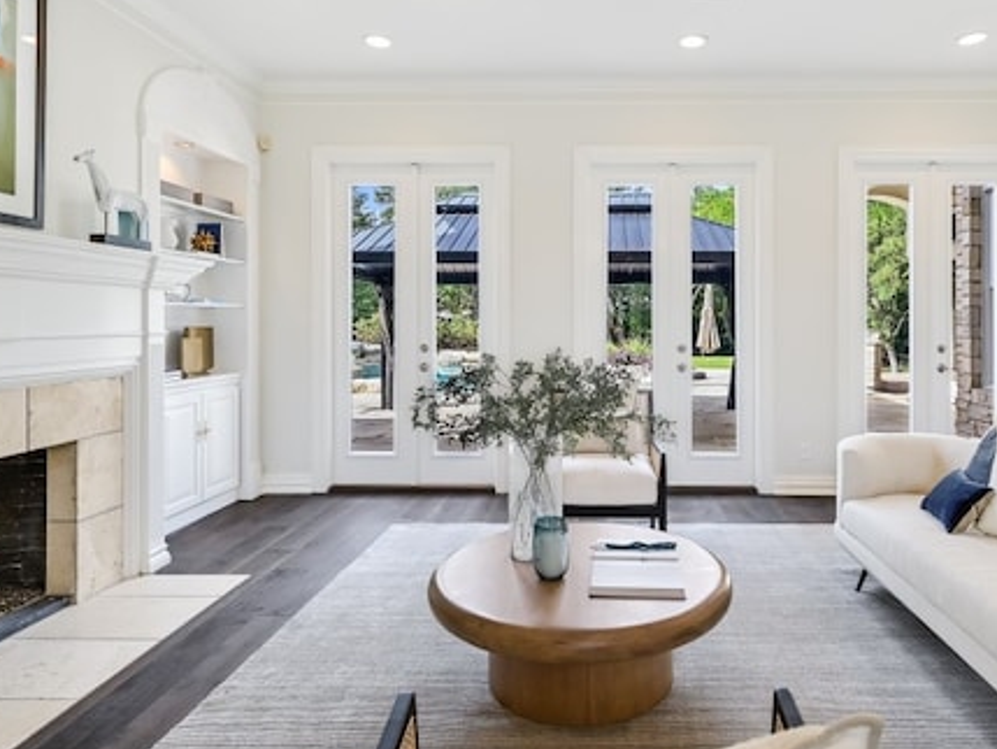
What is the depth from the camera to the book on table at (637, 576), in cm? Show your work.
Opposite edges: (588, 576), (684, 576)
Real size parallel to the image plane ≈ 30.7 cm
Apparent size = 684 - 588 = 96 px
Focal length ≈ 700 px
Distance from the camera = focal length × real size / apparent size = 700 × 30.7 / 96 = 223.9 cm
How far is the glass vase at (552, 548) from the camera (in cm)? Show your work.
Opposite edges: (551, 515), (550, 581)
Real size parallel to the image plane ≈ 21.6 cm
Apparent size = √((551 - 550)² + (581 - 515)²) = 66 px
Distance from the camera = focal length × real size / apparent size = 700 × 21.6 / 66 = 229.1 cm
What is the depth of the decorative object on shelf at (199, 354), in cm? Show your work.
Opposite edges: (196, 325), (196, 376)
Real size parallel to the image plane ≈ 33.1 cm
Apparent size = 376 - 325 = 51 px
Distance from the camera = focal length × real size / apparent size = 700 × 33.1 / 51 = 454.3 cm
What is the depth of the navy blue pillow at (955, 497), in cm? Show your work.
Opposite edges: (984, 484), (943, 530)
Real size parallel to the image plane ≈ 24.0 cm
Apparent size = √((984 - 943)² + (530 - 484)²) = 62 px
Distance from the camera = focal length × real size / apparent size = 700 × 24.0 / 62 = 271.0 cm
